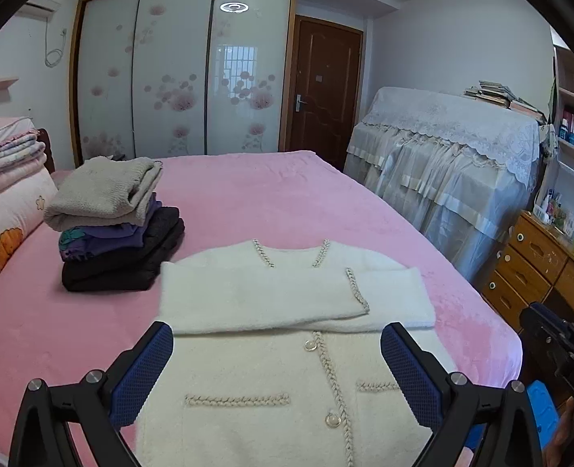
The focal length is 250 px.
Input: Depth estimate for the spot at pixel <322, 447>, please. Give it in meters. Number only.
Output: 0.237
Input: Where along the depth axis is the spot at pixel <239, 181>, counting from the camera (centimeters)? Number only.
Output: 109.6
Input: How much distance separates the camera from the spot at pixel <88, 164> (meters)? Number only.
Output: 0.493
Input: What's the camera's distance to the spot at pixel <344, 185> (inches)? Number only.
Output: 43.8
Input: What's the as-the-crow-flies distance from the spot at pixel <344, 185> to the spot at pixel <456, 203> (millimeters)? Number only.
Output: 619
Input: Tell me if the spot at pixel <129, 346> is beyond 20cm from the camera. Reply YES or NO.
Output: YES.
